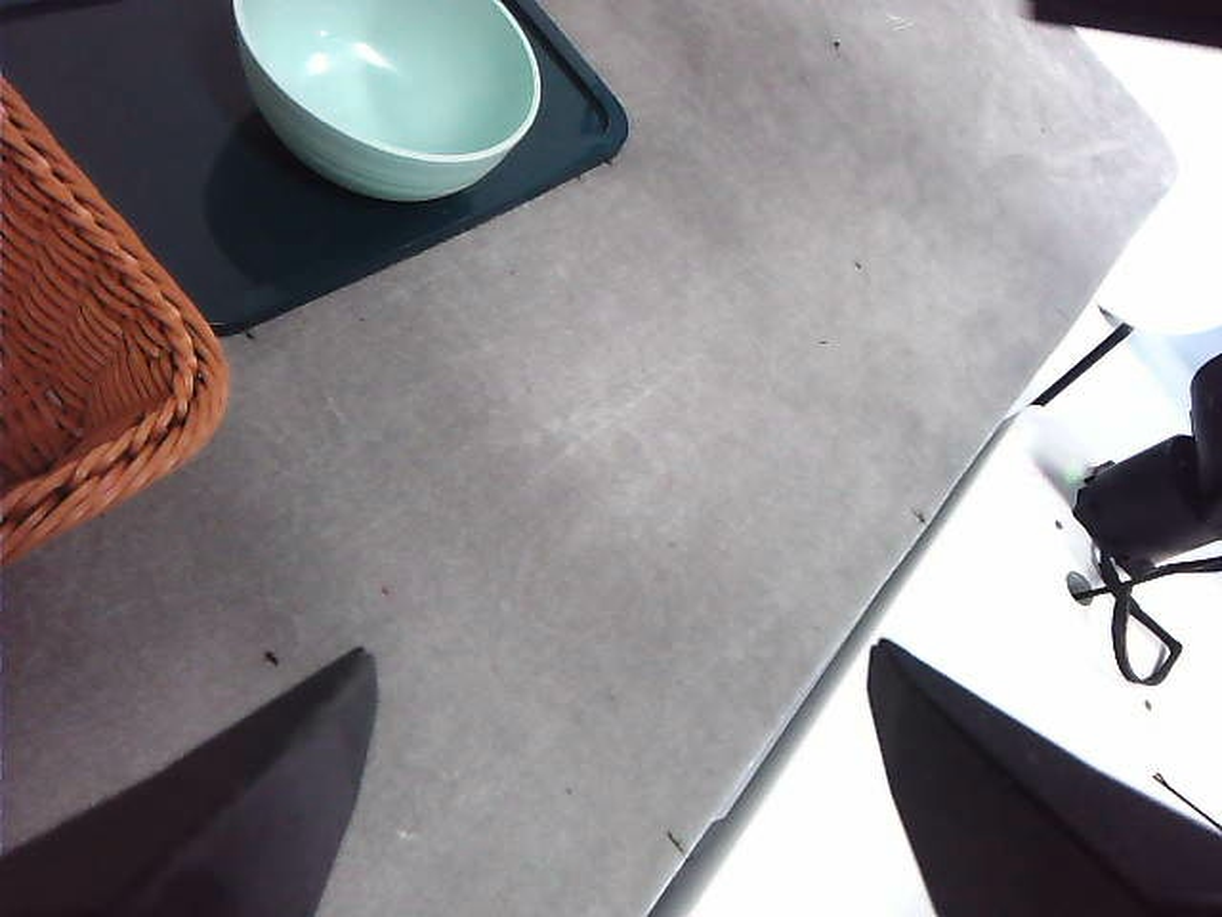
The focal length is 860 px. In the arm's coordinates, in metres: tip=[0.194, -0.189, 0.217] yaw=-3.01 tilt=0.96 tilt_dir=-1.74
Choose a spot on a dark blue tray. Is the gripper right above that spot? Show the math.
Dark blue tray: at (138, 85)
Spot straight below the gripper: (386, 847)
Offset right in the image ≈ -0.142 m
Offset up in the image ≈ 0.269 m
Image right, in the arm's axes = (cos(yaw), sin(yaw)) = (cos(-3.01), sin(-3.01)) = (-0.991, -0.131)
Image up, in the arm's axes = (-sin(yaw), cos(yaw)) = (0.131, -0.991)
Move = offset right × image right + offset up × image up = -0.142 × (-0.991, -0.131) + 0.269 × (0.131, -0.991) = (0.176, -0.248) m
New position = tip + move = (0.194, -0.189) + (0.176, -0.248) = (0.370, -0.437) m
Length of the move = √(0.176² + (-0.248)²) = 0.304 m
Lined up (within 0.02 m)? 0.304 ≥ 0.02, so no
